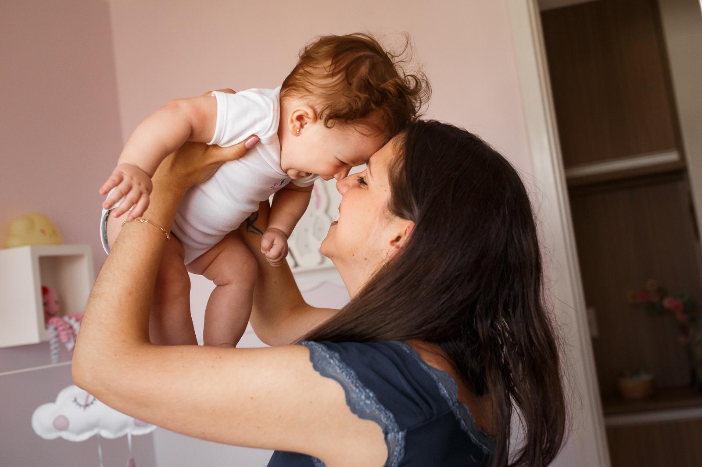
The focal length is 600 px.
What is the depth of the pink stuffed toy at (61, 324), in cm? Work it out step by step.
Endpoints: (45, 285), (54, 363)
True size ≈ 28.9 cm
Size in the image = √((54 − 45)² + (363 − 285)²) = 79 px
Distance = focal length × true size ÷ size in the image = 600 × 28.9 ÷ 79 = 219.5 cm
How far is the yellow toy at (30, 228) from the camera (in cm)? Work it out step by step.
Endpoints: (5, 239), (61, 236)
True size ≈ 20.2 cm
Size in the image = √((61 − 5)² + (239 − 236)²) = 56 px
Distance = focal length × true size ÷ size in the image = 600 × 20.2 ÷ 56 = 216.4 cm
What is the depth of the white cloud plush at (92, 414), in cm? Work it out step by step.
Endpoints: (31, 417), (156, 427)
True size ≈ 38.7 cm
Size in the image = √((156 − 31)² + (427 − 417)²) = 125 px
Distance = focal length × true size ÷ size in the image = 600 × 38.7 ÷ 125 = 185.8 cm
